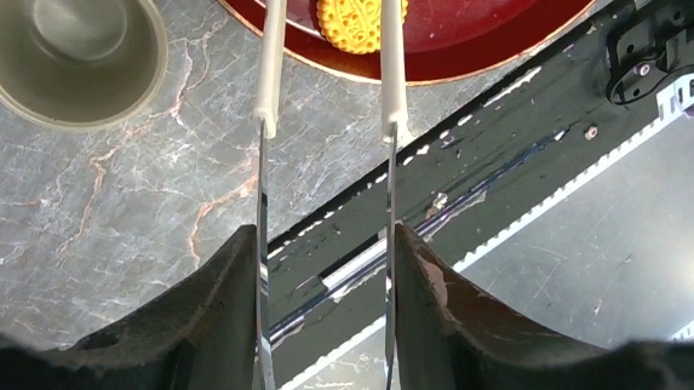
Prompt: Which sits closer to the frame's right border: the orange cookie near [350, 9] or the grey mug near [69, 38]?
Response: the orange cookie

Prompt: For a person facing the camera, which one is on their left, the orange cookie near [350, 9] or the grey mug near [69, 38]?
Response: the orange cookie

